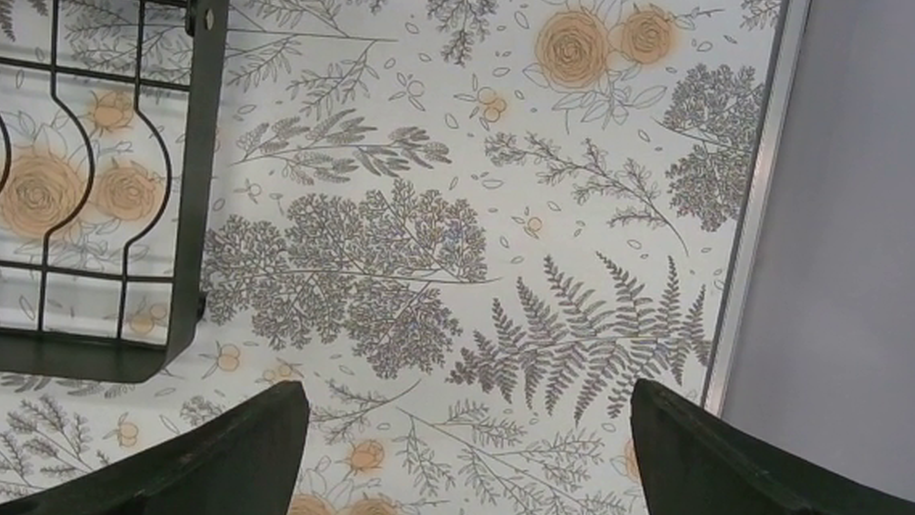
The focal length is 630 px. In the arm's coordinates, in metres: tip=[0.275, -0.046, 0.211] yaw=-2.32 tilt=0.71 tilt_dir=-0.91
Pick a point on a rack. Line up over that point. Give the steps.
Rack: at (42, 346)
Spot straight below the gripper: (421, 283)
Offset right in the image ~ -0.179 m
Offset up in the image ~ -0.022 m
Image right, in the arm's axes = (cos(yaw), sin(yaw)) = (cos(-2.32), sin(-2.32)) = (-0.681, -0.732)
Image up, in the arm's axes = (-sin(yaw), cos(yaw)) = (0.732, -0.681)
Move = offset right * image right + offset up * image up = -0.179 * (-0.681, -0.732) + (-0.022) * (0.732, -0.681) = (0.106, 0.146) m
Target = tip + move = (0.275, -0.046) + (0.106, 0.146) = (0.381, 0.100) m
Distance to move = sqrt(0.106**2 + 0.146**2) = 0.180 m
Lined up before moving (within 0.02 m)? 0.180 >= 0.02, so no
